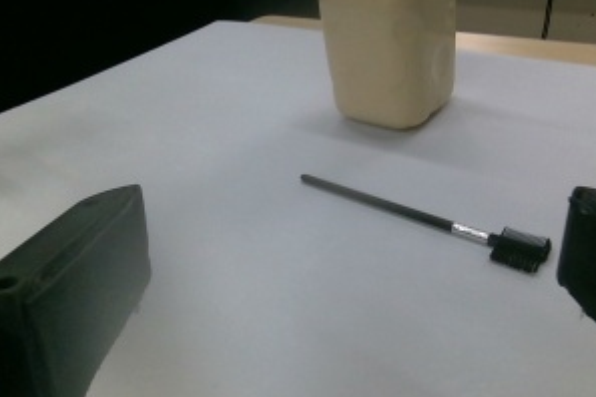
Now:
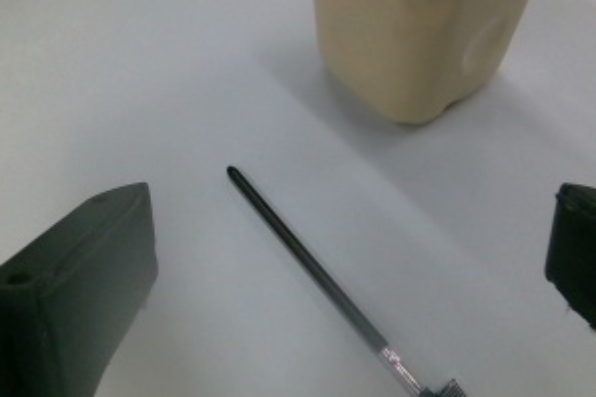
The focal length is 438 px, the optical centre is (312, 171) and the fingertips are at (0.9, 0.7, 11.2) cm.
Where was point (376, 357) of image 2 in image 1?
[447, 234]
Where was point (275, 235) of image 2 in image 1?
[350, 199]
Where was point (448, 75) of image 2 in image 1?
[426, 83]
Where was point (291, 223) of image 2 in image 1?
[358, 190]
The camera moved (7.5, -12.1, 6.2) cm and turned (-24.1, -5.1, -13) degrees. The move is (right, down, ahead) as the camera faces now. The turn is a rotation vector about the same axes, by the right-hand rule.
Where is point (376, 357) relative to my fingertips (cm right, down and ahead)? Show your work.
In image 1: (447, 234)
Lens distortion: small
With the camera's turn undone = (447, 234) rotated by (24.1, 5.1, 13) degrees = (496, 82)
Disparity in y = 82 - 357 = -275 px
Pixels from centre = 82 - 171 = -89 px
Depth = (focal length · move down - pixels from centre · move ahead) / disparity = (438 · (-12.1) - (-89) · 6.2) / (-275) = (-5299.8 - (-551.8)) / (-275) = -4748 / (-275) = 17.3 cm
Right of the camera = (x - centre x) · depth / focal length = (376 - 312) · 17.3 / 438 = 2.5 cm
Down from the camera = (y - centre y) · depth / focal length = (357 - 171) · 17.3 / 438 = 7.3 cm
From the fingertips = (right, down, depth) - fingertips = (2.5, 7.3, 17.3) - (0.9, 0.7, 11.2) = (1.6, 6.6, 6.1) cm
Is that point where the fingertips would close? no
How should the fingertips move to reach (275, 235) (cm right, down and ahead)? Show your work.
In image 1: (350, 199)
Lens distortion: small
With the camera's turn undone = (350, 199) rotated by (24.1, 5.1, 13) degrees = (408, 22)
Disparity in y = 22 - 235 = -213 px
Pixels from centre = 22 - 171 = -149 px
Depth = (focal length · move down - pixels from centre · move ahead) / disparity = (438 · (-12.1) - (-149) · 6.2) / (-213) = (-5299.8 - (-923.8)) / (-213) = -4376 / (-213) = 20.5 cm
Right of the camera = (x - centre x) · depth / focal length = (275 - 312) · 20.5 / 438 = -1.7 cm
Down from the camera = (y - centre y) · depth / focal length = (235 - 171) · 20.5 / 438 = 3.0 cm
From the fingertips = (right, down, depth) - fingertips = (-1.7, 3.0, 20.5) - (0.9, 0.7, 11.2) = (-2.6, 2.3, 9.3) cm
Is that point where the fingertips would close? no
